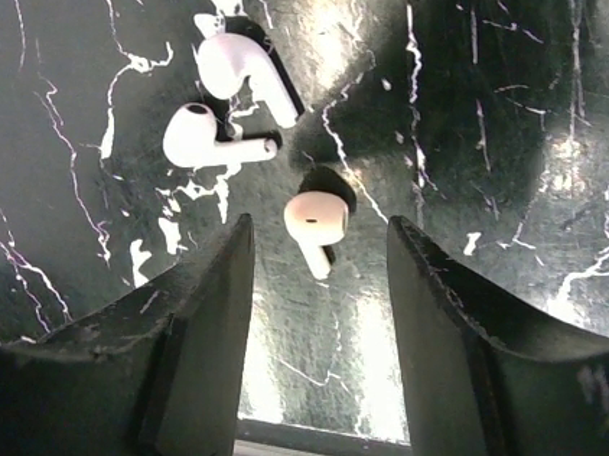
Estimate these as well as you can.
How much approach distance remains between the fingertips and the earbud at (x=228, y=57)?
About 0.032 m.

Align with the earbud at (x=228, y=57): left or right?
Left.

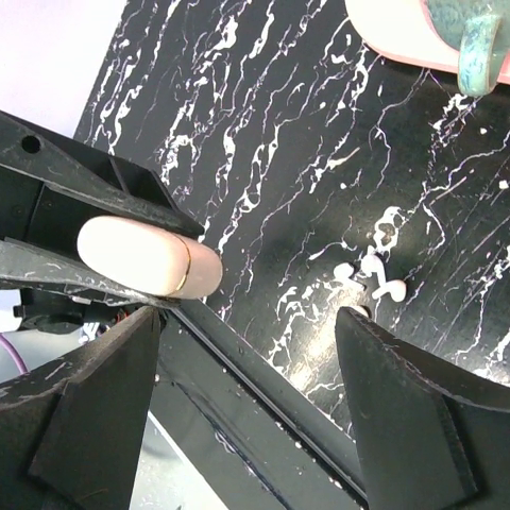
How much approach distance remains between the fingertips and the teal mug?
About 0.192 m.

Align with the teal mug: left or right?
Right.

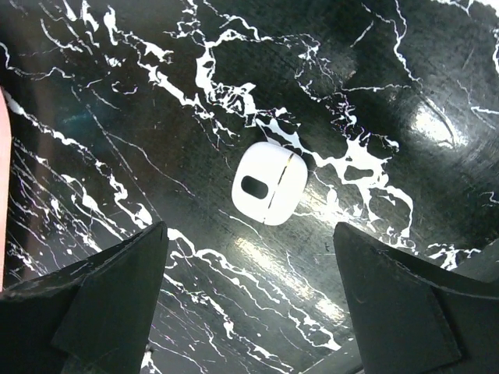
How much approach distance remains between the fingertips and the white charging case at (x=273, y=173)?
About 0.048 m.

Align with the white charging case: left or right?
Right.

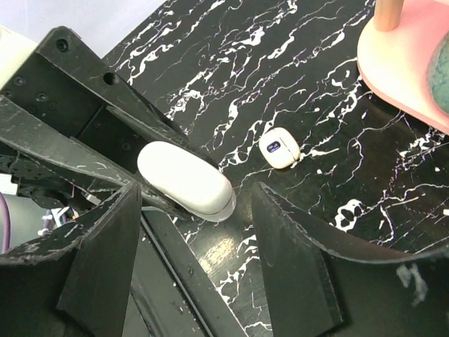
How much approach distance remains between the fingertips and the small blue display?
About 0.189 m.

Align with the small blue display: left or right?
Right.

